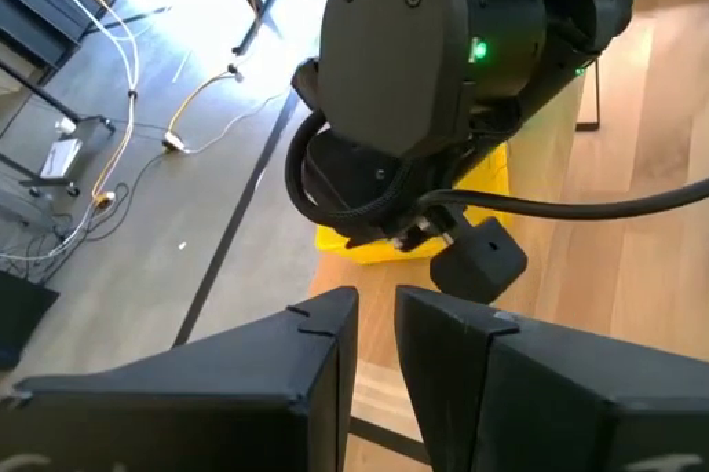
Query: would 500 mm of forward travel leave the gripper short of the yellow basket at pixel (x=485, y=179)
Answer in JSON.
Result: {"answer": false}
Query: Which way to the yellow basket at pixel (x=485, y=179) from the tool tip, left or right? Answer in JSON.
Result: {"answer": "right"}
